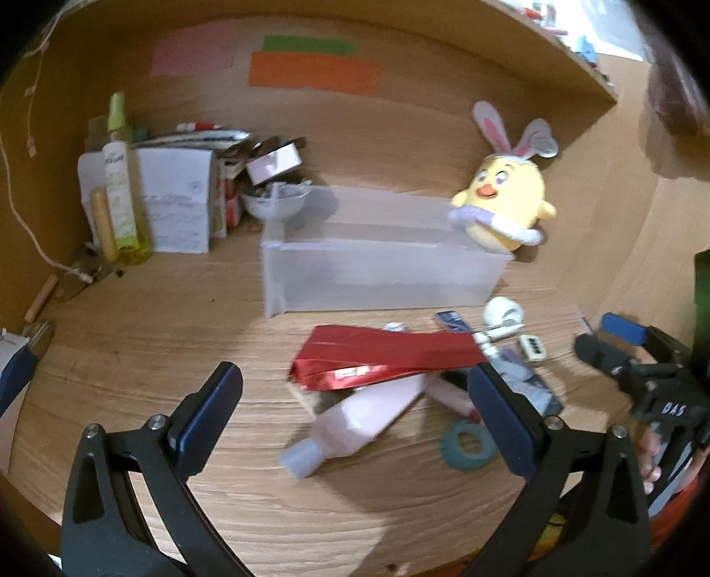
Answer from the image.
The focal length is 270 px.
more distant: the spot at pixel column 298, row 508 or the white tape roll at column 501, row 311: the white tape roll at column 501, row 311
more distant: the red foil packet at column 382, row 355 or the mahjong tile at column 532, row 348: the mahjong tile
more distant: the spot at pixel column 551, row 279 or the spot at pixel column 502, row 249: the spot at pixel column 551, row 279
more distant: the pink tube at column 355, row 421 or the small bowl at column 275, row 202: the small bowl
